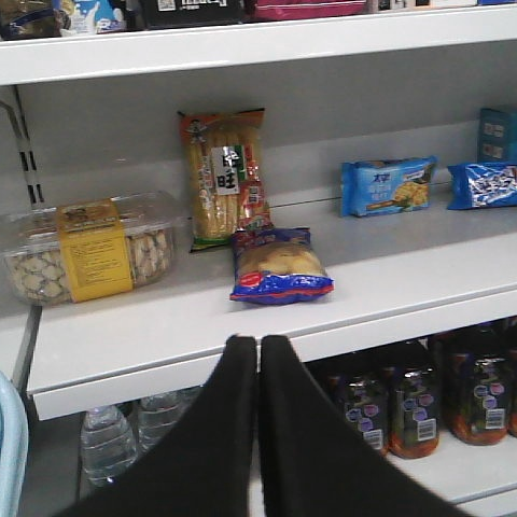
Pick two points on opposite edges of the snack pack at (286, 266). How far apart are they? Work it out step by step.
Physical span ≈ 10.9 cm
Endpoints: (235, 266), (321, 266)
Span in pixels = 321 - 235 = 86 px
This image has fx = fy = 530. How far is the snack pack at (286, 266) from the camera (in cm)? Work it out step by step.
Distance from the camera = focal length · physical span / span in pixels = 530 · 10.9 / 86 = 67.2 cm
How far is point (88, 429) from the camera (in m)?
0.60
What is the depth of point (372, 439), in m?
0.74
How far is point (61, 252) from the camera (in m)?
0.61
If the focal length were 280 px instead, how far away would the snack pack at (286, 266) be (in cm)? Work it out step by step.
Distance from the camera = focal length · physical span / span in pixels = 280 · 10.9 / 86 = 35.5 cm
